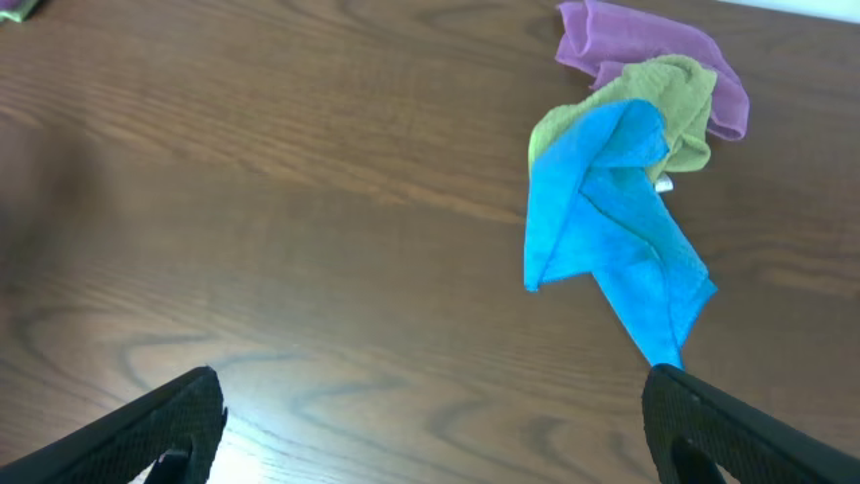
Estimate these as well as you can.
tcp to the blue cloth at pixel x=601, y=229 along the approach axis, how far
Use millimeters.
=> 321 mm
Test item: indicate whether the blue cloth is located left or right of the gripper.
=> Right
